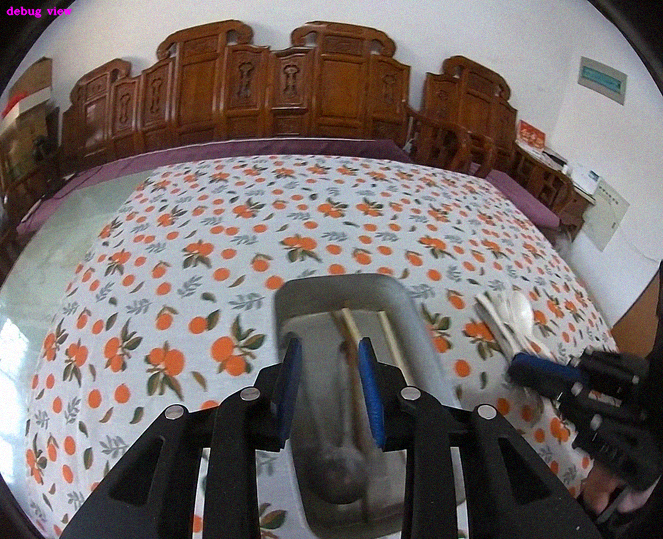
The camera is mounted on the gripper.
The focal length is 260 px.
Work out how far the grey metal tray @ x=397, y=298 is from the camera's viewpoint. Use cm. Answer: 24.2 cm
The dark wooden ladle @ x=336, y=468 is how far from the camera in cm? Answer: 16.0 cm
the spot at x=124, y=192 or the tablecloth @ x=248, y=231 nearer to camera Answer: The tablecloth @ x=248, y=231
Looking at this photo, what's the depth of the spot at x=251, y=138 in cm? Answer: 104.9 cm
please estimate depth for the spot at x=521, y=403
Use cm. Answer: 20.2 cm
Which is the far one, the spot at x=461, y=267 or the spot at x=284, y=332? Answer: The spot at x=461, y=267
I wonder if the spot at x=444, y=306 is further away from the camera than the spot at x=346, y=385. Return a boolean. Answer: True
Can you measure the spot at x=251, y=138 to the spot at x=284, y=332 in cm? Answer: 114.9 cm
